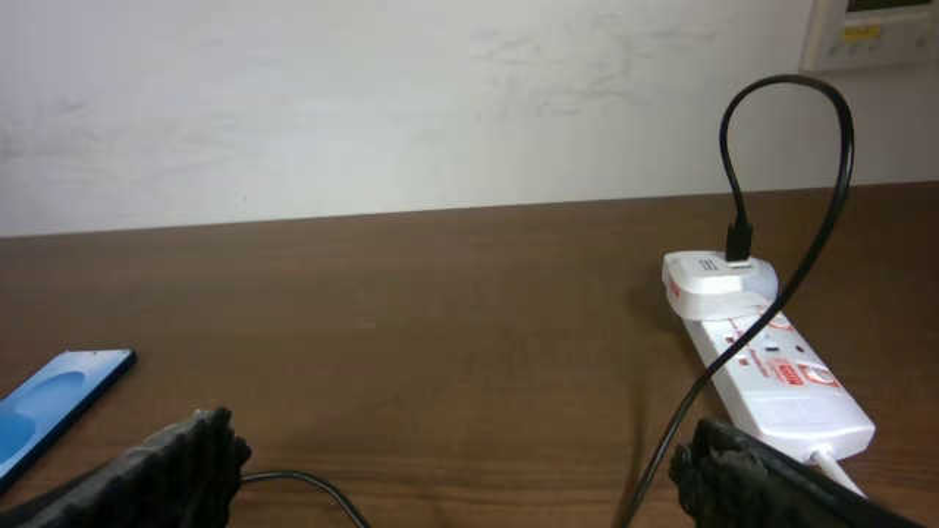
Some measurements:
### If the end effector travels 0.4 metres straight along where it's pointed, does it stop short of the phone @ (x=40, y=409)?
no

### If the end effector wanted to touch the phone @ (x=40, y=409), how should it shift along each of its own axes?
Move 31.8 centimetres to the left, 17.5 centimetres down and 20.0 centimetres forward.

